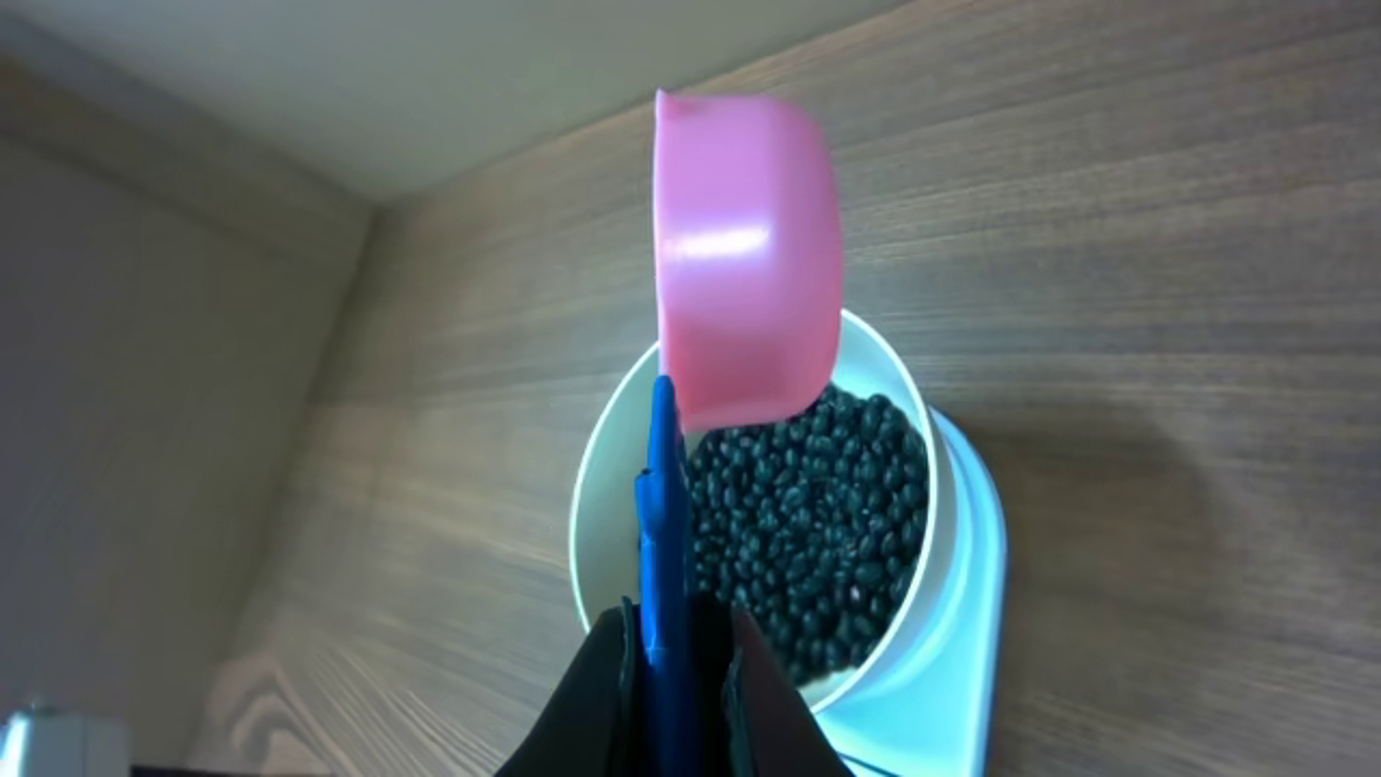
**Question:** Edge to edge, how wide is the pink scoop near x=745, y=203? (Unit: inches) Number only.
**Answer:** 1.3

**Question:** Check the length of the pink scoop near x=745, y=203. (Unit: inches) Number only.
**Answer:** 2.4

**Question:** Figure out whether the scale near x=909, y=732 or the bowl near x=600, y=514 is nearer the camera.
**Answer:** scale

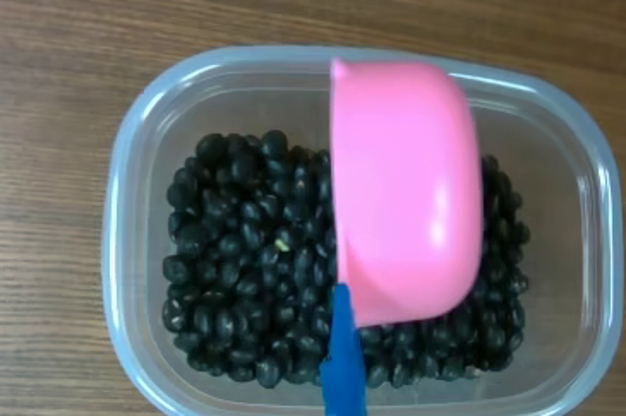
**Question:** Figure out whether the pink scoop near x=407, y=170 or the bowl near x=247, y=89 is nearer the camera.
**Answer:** pink scoop

